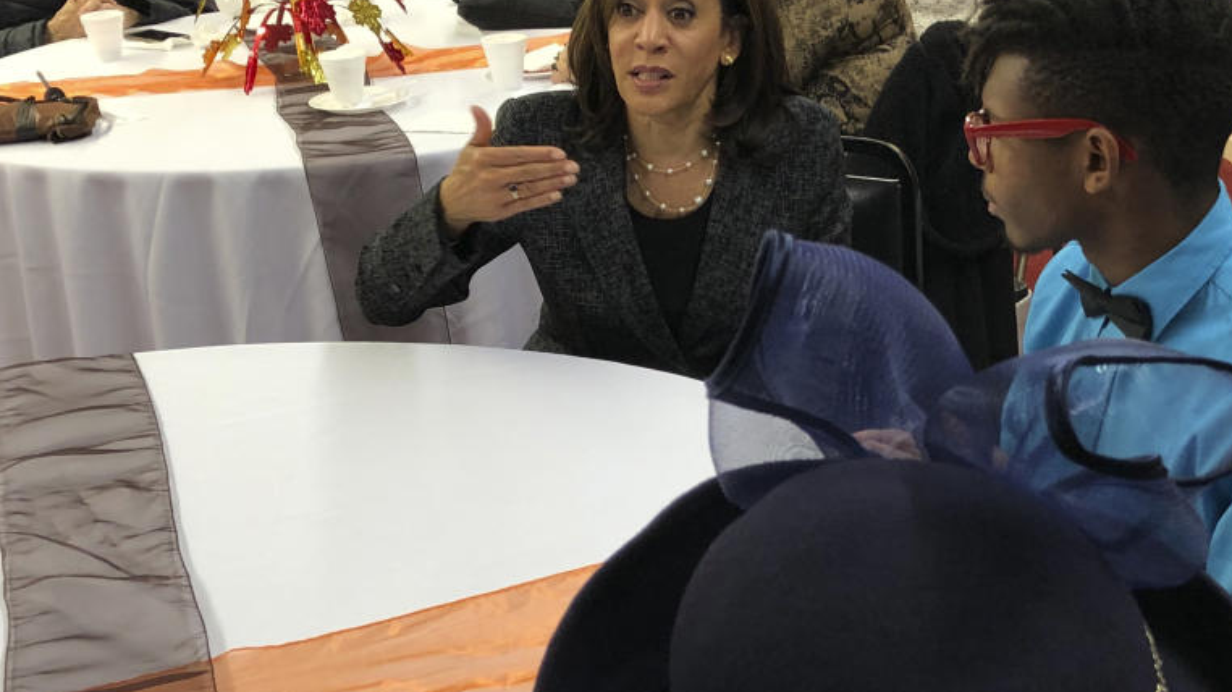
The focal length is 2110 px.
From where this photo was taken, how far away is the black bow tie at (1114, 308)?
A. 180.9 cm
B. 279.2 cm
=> A
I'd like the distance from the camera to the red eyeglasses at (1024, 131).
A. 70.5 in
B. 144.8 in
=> A
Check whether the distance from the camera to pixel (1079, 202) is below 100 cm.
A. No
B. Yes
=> A
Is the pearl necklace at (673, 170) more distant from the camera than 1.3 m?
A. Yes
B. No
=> A
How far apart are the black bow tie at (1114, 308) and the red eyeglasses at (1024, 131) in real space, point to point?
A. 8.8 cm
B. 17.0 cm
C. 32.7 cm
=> B
